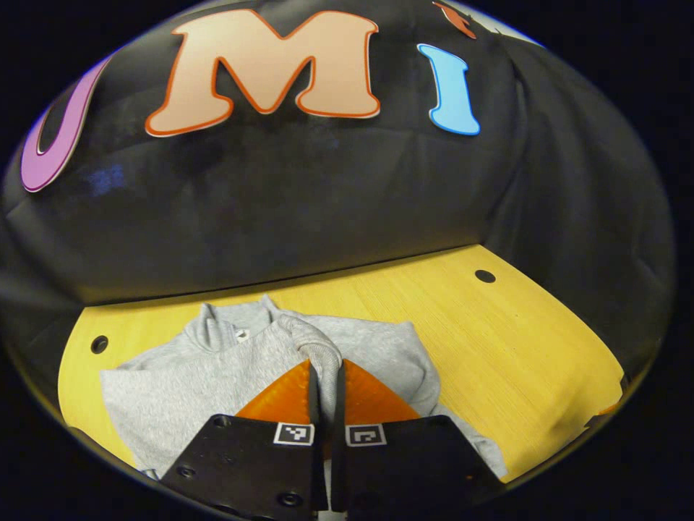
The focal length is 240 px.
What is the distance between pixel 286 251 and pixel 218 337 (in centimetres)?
20.1

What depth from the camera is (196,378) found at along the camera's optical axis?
204mm

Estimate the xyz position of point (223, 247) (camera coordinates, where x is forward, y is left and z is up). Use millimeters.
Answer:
(341, 202, 26)

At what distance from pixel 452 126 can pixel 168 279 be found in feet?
2.230

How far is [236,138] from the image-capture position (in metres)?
0.261

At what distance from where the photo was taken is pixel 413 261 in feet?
1.676

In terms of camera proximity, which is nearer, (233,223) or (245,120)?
(245,120)

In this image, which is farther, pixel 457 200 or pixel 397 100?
pixel 457 200

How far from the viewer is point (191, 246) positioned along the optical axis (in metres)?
0.314

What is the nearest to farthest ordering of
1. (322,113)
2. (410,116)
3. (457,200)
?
(322,113)
(410,116)
(457,200)

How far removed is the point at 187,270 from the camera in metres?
0.329

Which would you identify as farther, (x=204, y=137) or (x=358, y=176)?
(x=358, y=176)

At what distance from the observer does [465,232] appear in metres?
0.590

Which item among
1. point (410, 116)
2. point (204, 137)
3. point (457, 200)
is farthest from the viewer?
point (457, 200)

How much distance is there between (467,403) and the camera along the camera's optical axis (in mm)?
211

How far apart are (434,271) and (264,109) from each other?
469 mm

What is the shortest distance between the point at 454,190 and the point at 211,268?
555 millimetres

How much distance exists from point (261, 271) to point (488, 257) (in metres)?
0.566

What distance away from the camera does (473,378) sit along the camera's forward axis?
0.803 ft

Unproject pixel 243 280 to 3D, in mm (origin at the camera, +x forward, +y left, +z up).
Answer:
(385, 186, -40)

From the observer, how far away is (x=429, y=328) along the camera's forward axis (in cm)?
33.3

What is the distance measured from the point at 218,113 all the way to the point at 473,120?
0.563 metres

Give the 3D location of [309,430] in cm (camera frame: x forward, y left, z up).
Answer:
(5.9, 1.2, -6.7)
